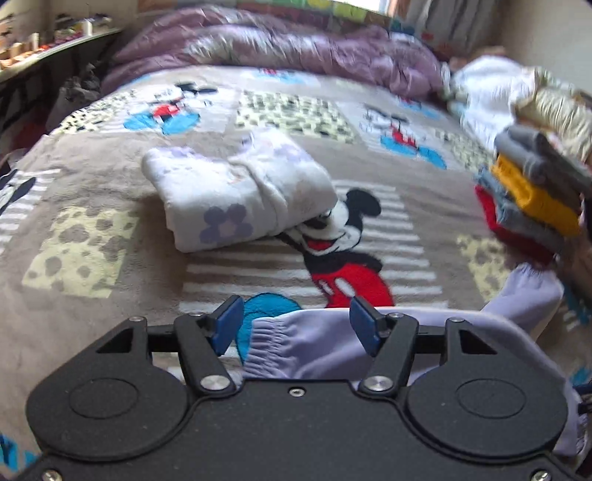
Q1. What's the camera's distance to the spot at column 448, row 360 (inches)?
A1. 2.6

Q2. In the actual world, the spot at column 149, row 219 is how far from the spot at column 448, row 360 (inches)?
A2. 13.1

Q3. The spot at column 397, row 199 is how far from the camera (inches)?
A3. 17.0

